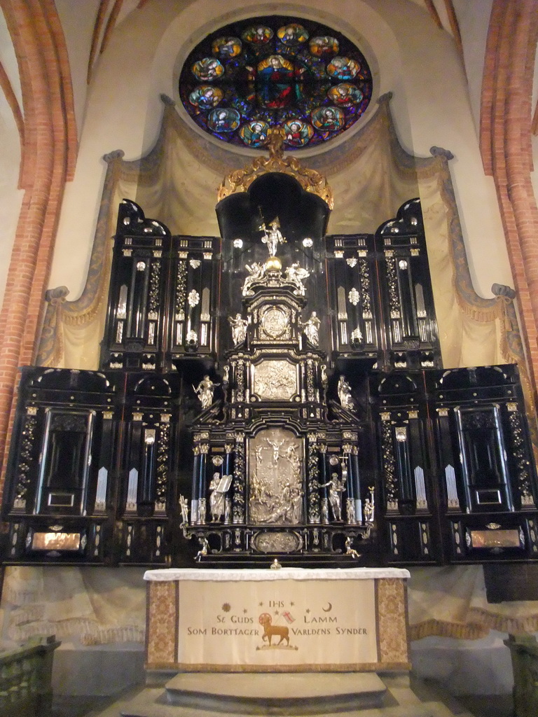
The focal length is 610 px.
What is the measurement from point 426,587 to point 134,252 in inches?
262

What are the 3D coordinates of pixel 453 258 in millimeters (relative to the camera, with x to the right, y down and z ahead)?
(2932, -1597, 9750)

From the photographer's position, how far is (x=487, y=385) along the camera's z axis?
8.32 m

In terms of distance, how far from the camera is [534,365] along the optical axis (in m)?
8.71

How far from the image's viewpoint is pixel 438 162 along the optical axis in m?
10.5

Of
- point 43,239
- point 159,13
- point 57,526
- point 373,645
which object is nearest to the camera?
point 373,645

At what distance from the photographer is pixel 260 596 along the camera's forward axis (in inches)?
247

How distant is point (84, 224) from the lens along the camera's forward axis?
33.3ft

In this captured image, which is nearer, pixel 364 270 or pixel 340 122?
pixel 364 270

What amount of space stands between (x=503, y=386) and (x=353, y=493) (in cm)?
250

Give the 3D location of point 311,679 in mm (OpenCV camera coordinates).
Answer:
(409, 3097, 5918)

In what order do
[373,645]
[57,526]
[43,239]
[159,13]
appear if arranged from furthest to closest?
[159,13] → [43,239] → [57,526] → [373,645]

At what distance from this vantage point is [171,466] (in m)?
8.62

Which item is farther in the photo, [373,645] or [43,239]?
[43,239]

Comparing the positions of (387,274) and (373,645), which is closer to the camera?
(373,645)

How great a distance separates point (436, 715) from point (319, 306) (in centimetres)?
607

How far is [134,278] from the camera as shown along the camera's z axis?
32.0ft

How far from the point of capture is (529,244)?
934 centimetres

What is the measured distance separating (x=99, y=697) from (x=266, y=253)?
6.90 meters

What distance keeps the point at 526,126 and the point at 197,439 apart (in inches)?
294

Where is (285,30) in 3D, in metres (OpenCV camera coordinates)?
(0.36, -7.08, 13.25)

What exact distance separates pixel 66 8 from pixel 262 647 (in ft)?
34.1

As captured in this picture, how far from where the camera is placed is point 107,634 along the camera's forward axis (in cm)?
788
